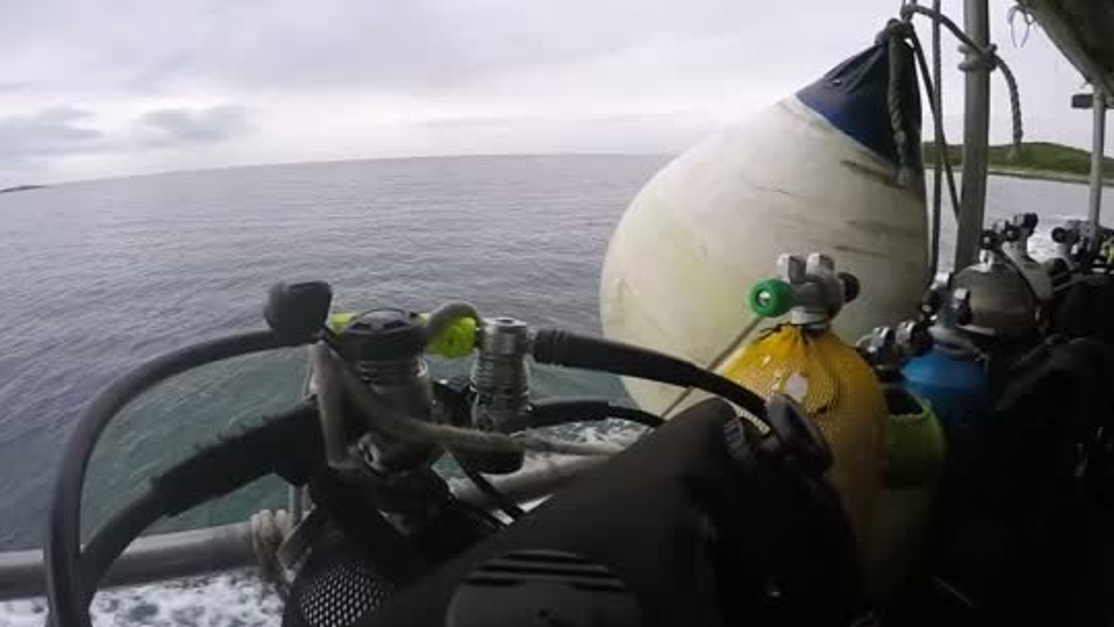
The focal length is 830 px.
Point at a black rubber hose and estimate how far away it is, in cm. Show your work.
Pixel: (638, 366)
Edge pixels: (535, 337), (762, 399)
Size in the image = √((762 - 535)² + (399 - 337)²) = 235 px
Actual size ≈ 19.3 cm
Depth = focal length × actual size / size in the image = 830 × 19.3 / 235 = 68.2 cm
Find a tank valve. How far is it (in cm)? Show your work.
Pixel: (500, 388)
Edge pixels: (496, 473), (504, 316)
Size in the image = √((504 - 496)² + (473 - 316)²) = 157 px
Actual size ≈ 12.2 cm
Depth = focal length × actual size / size in the image = 830 × 12.2 / 157 = 64.5 cm
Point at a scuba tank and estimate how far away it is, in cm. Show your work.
Pixel: (820, 374)
Edge pixels: (778, 258), (863, 543)
Size in the image = √((863 - 778)² + (543 - 258)²) = 297 px
Actual size ≈ 37.9 cm
Depth = focal length × actual size / size in the image = 830 × 37.9 / 297 = 105.9 cm
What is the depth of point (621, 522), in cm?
51.8
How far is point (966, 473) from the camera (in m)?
1.135
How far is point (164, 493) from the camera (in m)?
0.536
